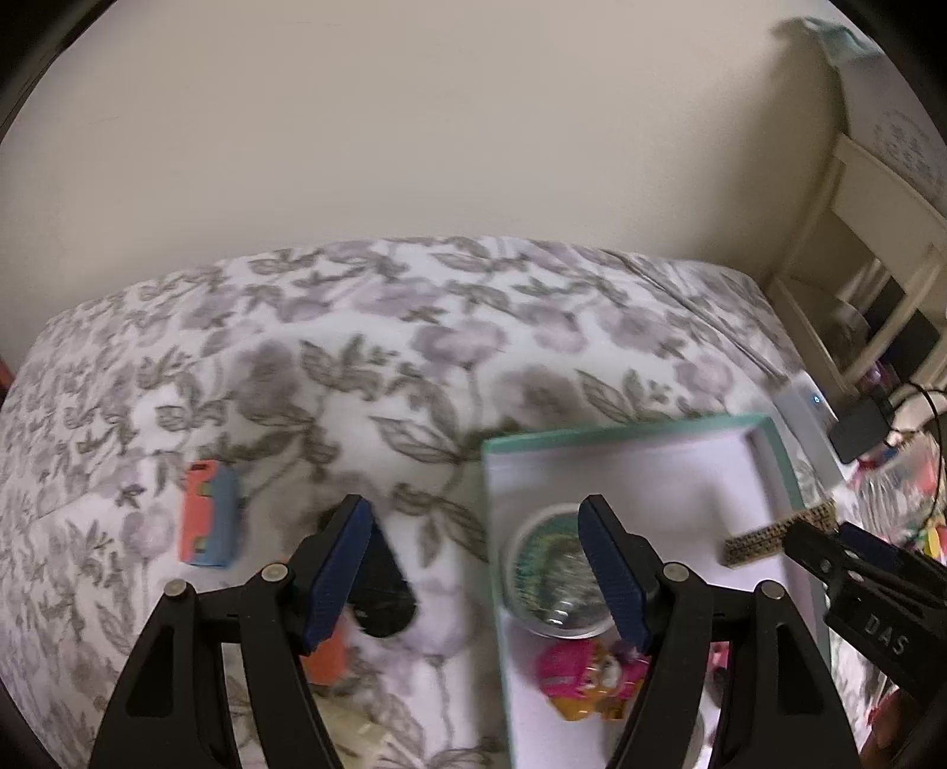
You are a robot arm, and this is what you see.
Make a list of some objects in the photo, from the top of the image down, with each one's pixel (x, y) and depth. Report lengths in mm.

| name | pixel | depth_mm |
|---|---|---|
| white box with green rim | [688, 487] | 213 |
| orange block | [197, 514] | 173 |
| orange block | [327, 664] | 139 |
| pink toy figure | [580, 678] | 124 |

